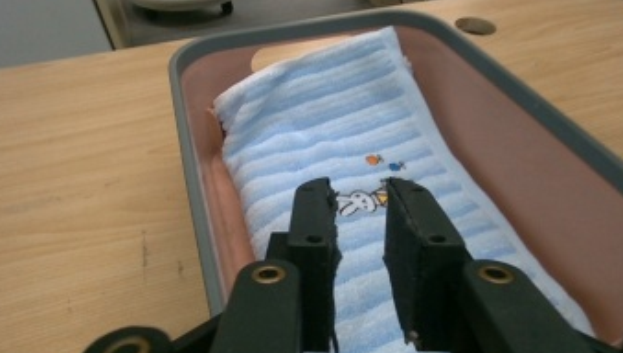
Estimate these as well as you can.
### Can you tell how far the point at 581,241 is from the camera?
Approximately 8.1 in.

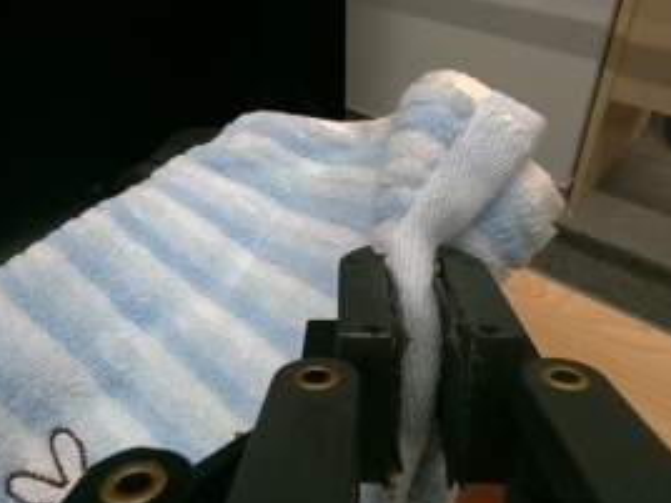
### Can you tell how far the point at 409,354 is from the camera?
Approximately 3.6 in.

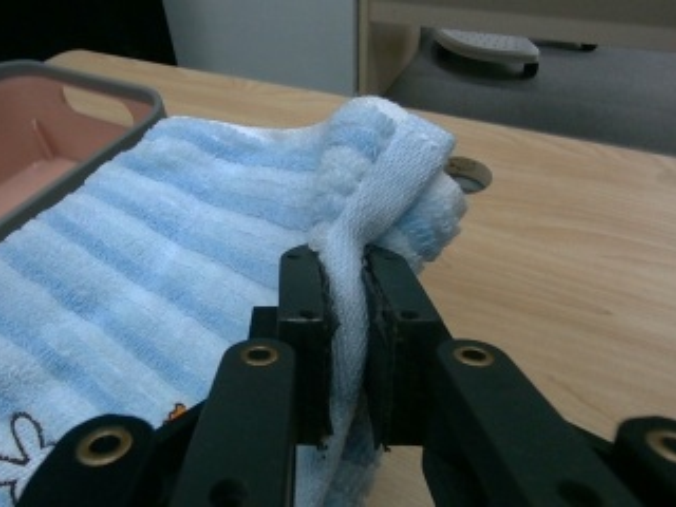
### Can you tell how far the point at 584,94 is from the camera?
Approximately 63.1 in.

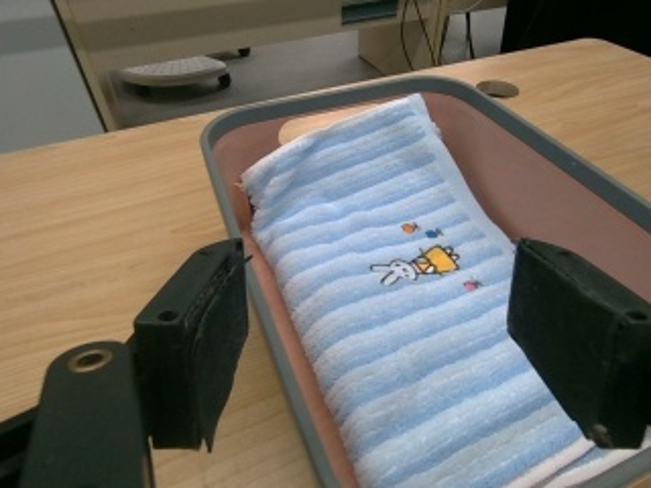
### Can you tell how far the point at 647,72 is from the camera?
Approximately 21.3 in.

